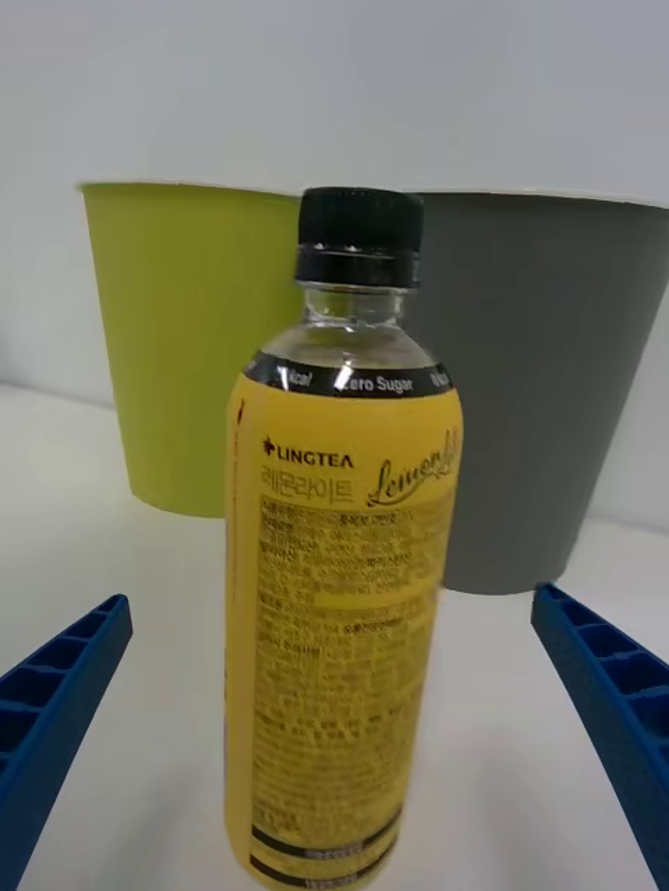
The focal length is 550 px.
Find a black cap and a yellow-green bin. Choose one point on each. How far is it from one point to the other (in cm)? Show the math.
Black cap: pixel (335, 237), depth ≈ 12.5 cm
Yellow-green bin: pixel (181, 295), depth ≈ 34.4 cm
Offset across the image ≈ 10.6 cm
Depth offset = 34.4 - 12.5 = 21.9 cm
Straight-line distance = √(offset across the image² + depth offset²) = √(10.6² + 21.9²) = 24.3 cm
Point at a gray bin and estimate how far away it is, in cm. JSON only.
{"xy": [542, 332], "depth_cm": 27.3}
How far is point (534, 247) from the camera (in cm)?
25.4
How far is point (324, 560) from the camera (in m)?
0.129
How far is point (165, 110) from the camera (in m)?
0.502
